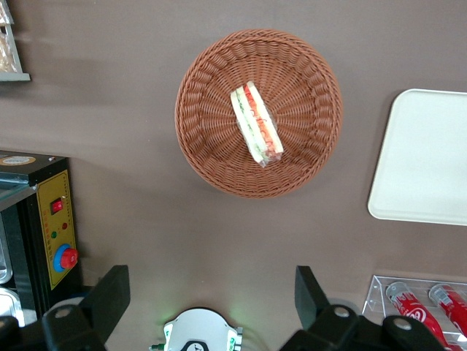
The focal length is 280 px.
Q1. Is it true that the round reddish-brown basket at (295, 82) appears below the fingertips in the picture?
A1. No.

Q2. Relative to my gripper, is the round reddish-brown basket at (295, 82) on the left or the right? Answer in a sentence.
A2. For alignment with the round reddish-brown basket at (295, 82), the direction of travel is right.

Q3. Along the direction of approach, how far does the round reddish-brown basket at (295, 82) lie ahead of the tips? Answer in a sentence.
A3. Only counting the approach direction, the round reddish-brown basket at (295, 82) is forward of the fingertip plane by 15.0 inches.

